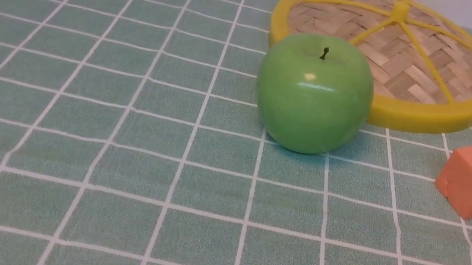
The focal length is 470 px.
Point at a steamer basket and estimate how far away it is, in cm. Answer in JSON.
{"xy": [434, 69], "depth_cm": 39.4}
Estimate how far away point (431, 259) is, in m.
0.28
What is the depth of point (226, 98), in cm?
35.4
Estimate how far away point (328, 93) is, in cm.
28.0
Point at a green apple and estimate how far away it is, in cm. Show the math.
Position in the image: (314, 83)
Edge pixels: (314, 34), (314, 153)
Apparent span = 153 − 34 = 119 px
Real span ≈ 7.6 cm
Depth = focal length × real span ÷ apparent span = 470 × 7.6 ÷ 119 = 30.0 cm
